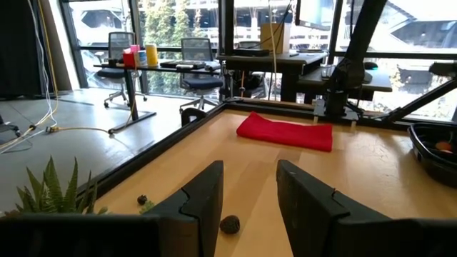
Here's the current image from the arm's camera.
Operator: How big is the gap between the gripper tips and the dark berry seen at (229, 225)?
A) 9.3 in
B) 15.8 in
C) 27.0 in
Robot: A
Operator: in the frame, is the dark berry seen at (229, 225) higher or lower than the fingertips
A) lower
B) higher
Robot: A
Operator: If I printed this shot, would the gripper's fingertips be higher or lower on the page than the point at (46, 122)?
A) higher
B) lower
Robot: B
